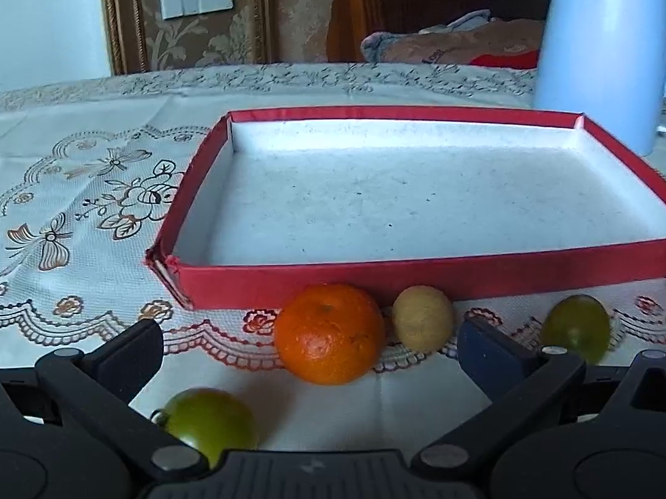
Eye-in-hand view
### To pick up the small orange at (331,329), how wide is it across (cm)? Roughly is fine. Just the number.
4

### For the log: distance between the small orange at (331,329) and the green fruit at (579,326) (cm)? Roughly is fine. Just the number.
10

